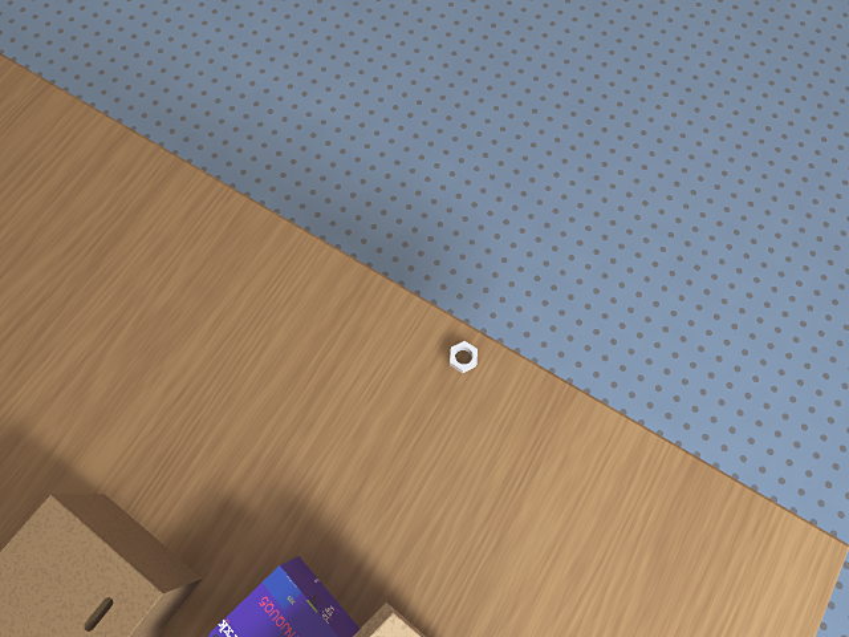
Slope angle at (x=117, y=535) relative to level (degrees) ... 90
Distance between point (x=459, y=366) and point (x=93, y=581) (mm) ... 216
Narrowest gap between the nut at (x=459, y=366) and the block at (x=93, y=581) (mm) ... 184
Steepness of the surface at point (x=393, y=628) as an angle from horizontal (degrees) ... 41
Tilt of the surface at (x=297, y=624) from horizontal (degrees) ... 0
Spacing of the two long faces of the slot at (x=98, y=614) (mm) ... 5
